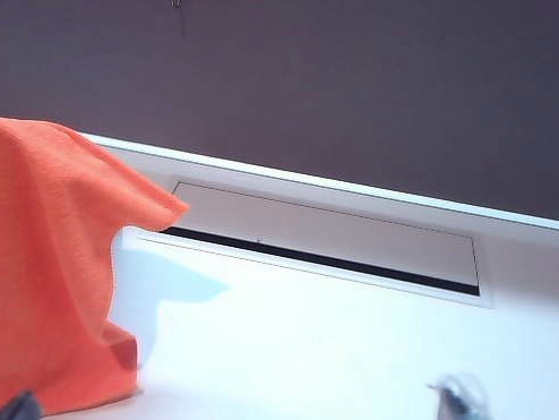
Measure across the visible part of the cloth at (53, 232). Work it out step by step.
Actual size ≈ 23.5 cm
Edges: (53, 123), (53, 412)
Size in the image = 412 - 123 = 289 px
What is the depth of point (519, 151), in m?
0.582
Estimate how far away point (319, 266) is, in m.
0.573
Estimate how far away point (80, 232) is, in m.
0.362
